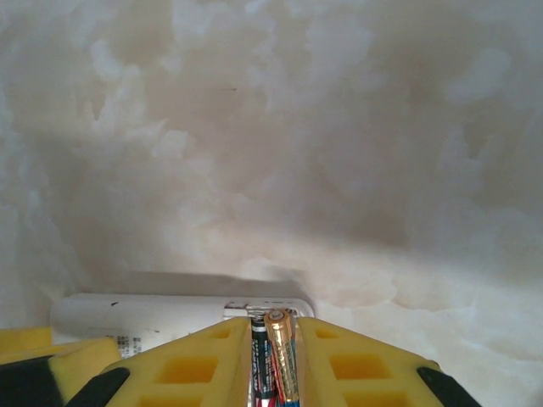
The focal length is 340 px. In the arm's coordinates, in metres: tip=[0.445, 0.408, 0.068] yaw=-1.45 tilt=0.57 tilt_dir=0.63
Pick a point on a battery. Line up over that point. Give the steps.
Battery: pixel (277, 321)
Spot straight below the gripper: (308, 293)
Offset right in the picture ≈ -0.009 m
Offset up in the picture ≈ -0.008 m
Picture right, in the arm's axes = (cos(yaw), sin(yaw)) = (cos(-1.45), sin(-1.45)) = (0.121, -0.993)
Picture up, in the arm's axes = (-sin(yaw), cos(yaw)) = (0.993, 0.121)
Move = offset right × picture right + offset up × picture up = -0.009 × (0.121, -0.993) + (-0.008) × (0.993, 0.121) = (-0.009, 0.008) m
Goal = tip + move = (0.445, 0.408) + (-0.009, 0.008) = (0.436, 0.416) m
Distance to move = √((-0.009)² + 0.008²) = 0.012 m
Lined up already (within 0.02 m)? 0.012 < 0.02, so yes
